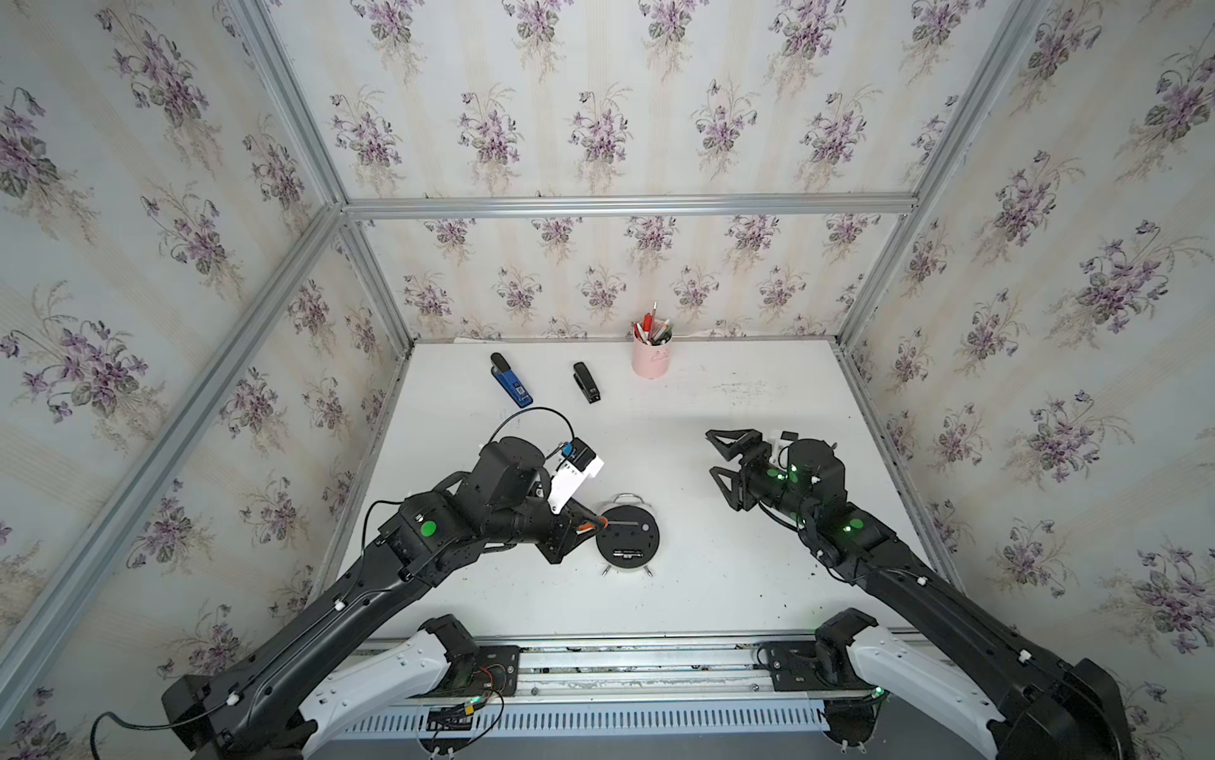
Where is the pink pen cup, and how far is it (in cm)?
(651, 352), 108.5 cm
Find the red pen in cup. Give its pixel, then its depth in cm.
(648, 318), 109.1 cm
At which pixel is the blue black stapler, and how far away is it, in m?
(515, 388), 1.082 m
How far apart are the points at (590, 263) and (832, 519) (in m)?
0.766
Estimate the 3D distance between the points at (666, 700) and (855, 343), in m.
0.984
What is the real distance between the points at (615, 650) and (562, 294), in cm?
78.7
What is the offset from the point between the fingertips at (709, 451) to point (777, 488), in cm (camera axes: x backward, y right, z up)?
12.3, 7.1, -3.6
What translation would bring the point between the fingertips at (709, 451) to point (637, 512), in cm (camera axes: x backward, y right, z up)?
-9.7, -11.7, -13.2
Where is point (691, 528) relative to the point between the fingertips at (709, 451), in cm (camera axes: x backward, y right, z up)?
-12.2, -0.9, -17.0
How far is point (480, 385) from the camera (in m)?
1.131
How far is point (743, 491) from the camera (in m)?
0.708
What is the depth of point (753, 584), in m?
0.843
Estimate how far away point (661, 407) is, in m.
1.111
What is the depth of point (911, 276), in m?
1.025
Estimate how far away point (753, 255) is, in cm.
109.9
